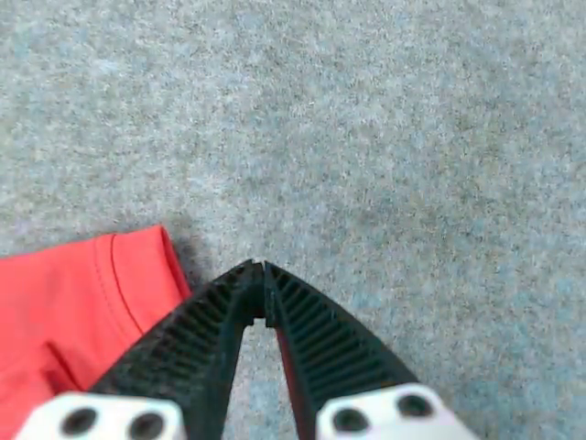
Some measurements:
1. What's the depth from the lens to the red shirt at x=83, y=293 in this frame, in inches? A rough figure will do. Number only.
7
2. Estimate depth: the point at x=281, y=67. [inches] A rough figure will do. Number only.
8
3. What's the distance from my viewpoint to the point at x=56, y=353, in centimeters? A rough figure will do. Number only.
16
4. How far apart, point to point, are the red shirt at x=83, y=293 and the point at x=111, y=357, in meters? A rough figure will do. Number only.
0.03
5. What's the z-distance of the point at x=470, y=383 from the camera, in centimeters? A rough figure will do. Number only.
19
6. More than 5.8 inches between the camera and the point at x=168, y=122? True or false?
True.
